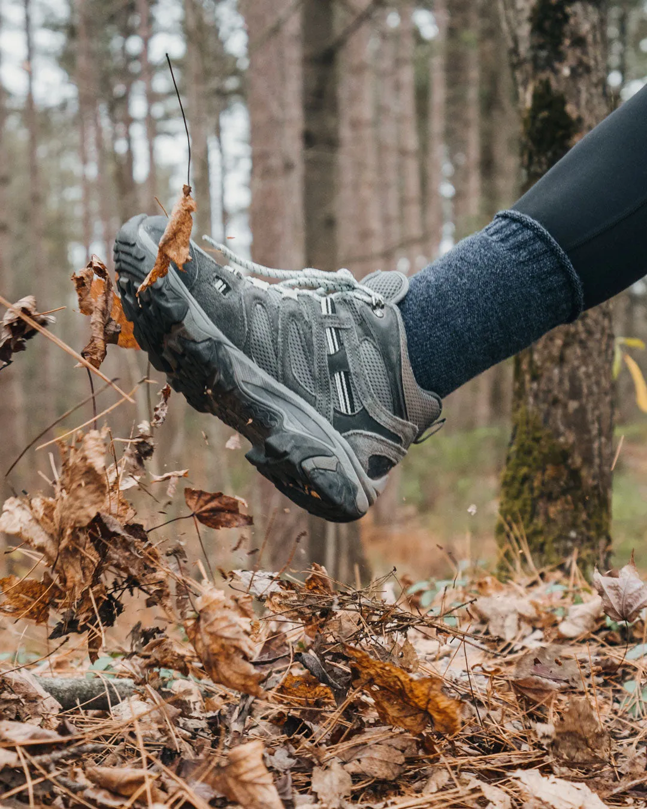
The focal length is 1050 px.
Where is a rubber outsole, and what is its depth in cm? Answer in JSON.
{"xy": [238, 389], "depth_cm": 74.5}
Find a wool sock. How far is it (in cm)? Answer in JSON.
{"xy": [487, 301], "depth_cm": 78.1}
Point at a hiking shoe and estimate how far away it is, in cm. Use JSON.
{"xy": [284, 365], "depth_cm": 77.1}
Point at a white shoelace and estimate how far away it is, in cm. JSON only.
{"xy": [304, 278], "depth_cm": 82.2}
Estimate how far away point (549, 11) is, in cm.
107.0
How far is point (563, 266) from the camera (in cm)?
76.5
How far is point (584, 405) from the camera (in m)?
1.092
